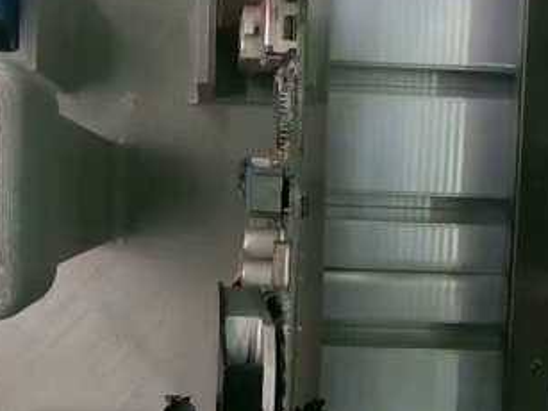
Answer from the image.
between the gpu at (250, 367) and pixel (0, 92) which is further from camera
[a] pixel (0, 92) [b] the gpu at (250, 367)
b
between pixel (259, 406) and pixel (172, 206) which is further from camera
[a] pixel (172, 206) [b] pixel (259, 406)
a
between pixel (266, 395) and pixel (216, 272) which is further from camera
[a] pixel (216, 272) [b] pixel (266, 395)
a
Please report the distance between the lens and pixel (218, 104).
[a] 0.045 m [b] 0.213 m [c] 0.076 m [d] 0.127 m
b
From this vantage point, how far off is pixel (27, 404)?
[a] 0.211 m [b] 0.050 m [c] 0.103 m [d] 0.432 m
a
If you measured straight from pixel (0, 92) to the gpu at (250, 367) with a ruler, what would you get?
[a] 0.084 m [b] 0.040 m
a
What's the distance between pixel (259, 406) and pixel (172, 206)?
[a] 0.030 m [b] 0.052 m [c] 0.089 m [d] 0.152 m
c
